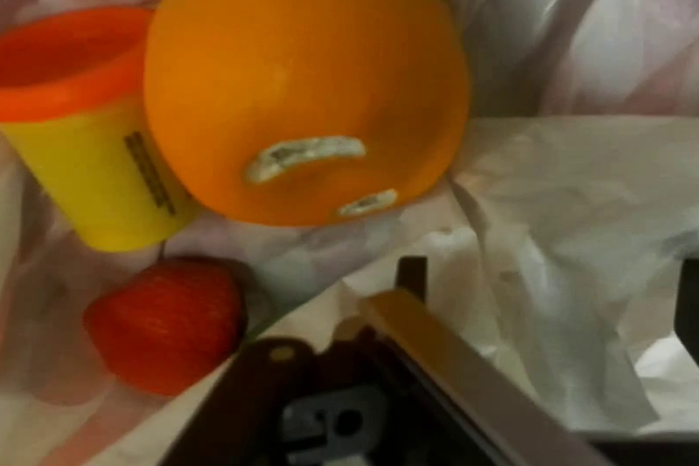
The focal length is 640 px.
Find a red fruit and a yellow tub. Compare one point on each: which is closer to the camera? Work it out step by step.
Red fruit: pixel (167, 328), depth ~ 20.3 cm
Yellow tub: pixel (100, 172), depth ~ 16.7 cm
Comparison: 16.7 < 20.3
Closer to the camera: yellow tub
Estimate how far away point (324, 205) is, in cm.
15.6
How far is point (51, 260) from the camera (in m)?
0.209
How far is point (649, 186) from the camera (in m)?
0.149
